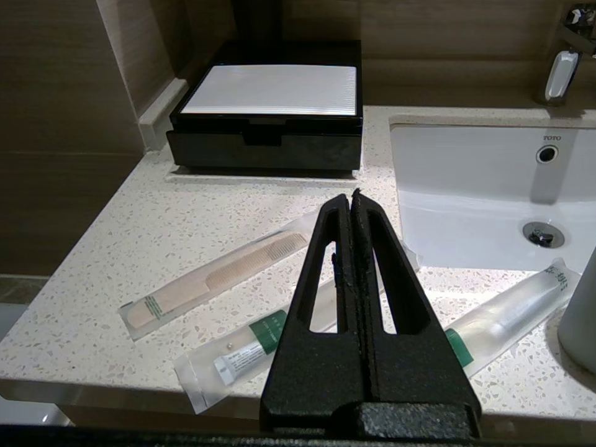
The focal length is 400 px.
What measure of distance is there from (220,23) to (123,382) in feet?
1.844

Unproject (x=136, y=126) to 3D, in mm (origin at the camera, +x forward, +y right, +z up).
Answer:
(506, -198, 119)

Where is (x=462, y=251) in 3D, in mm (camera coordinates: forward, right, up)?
(556, 231, -38)

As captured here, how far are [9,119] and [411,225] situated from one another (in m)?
0.556

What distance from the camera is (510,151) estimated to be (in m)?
0.587

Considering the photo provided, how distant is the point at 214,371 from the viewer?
28.5 cm

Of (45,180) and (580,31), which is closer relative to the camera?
(580,31)

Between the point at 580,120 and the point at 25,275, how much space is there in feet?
3.135

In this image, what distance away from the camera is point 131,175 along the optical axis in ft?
1.613

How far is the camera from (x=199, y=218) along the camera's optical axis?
1.391ft

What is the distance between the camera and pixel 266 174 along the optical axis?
0.477 m

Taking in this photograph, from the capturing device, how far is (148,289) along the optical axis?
0.356 meters

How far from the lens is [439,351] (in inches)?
3.08

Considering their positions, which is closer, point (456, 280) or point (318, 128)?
point (456, 280)

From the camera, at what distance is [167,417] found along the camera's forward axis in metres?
0.312

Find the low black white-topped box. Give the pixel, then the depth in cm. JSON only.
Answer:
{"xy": [270, 111], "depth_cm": 44.8}

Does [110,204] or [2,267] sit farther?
[2,267]

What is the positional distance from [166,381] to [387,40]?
0.572 m
